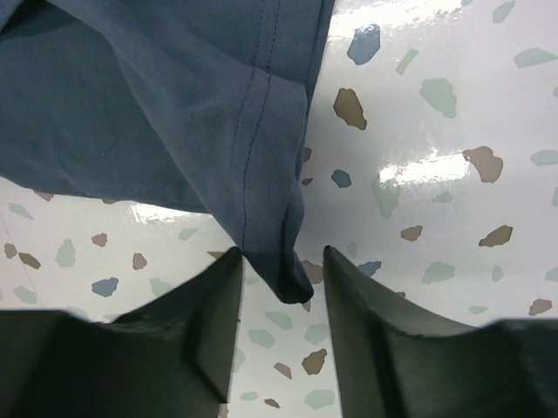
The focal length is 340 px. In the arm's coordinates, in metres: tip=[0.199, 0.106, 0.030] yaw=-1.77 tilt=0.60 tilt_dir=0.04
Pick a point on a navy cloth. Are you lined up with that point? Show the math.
Navy cloth: at (169, 104)
Going straight down, the gripper lands at: (282, 255)
Offset right in the picture ~ -0.038 m
Offset up in the picture ~ 0.064 m
Picture right, in the arm's axes = (cos(yaw), sin(yaw)) = (cos(-1.77), sin(-1.77)) = (-0.198, -0.980)
Picture up, in the arm's axes = (-sin(yaw), cos(yaw)) = (0.980, -0.198)
Move = offset right * picture right + offset up * picture up = -0.038 * (-0.198, -0.980) + 0.064 * (0.980, -0.198) = (0.070, 0.025) m
Goal = tip + move = (0.199, 0.106) + (0.070, 0.025) = (0.269, 0.131) m
Length of the move = sqrt(0.070**2 + 0.025**2) = 0.074 m
Lined up (within 0.02 m)? 0.074 >= 0.02, so no
